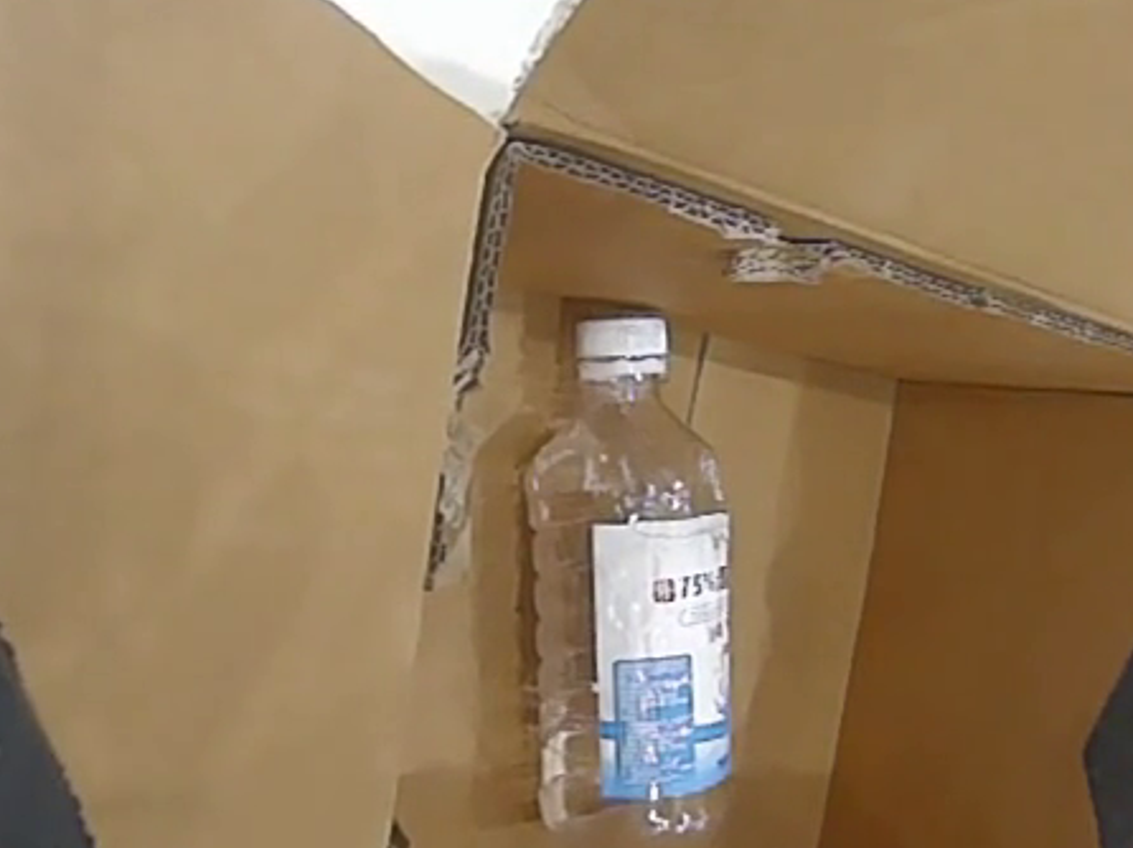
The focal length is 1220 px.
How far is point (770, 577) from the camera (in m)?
0.494
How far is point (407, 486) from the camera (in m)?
0.194
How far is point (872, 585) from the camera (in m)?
0.518
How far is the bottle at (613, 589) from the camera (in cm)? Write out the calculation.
Actual size: about 6.4 cm
Edges: (535, 593), (728, 585)
Size in pixels = sqrt((728 - 535)^2 + (593 - 585)^2) = 193 px
Depth = focal length * actual size / size in pixels = 1220 * 6.4 / 193 = 40.5 cm
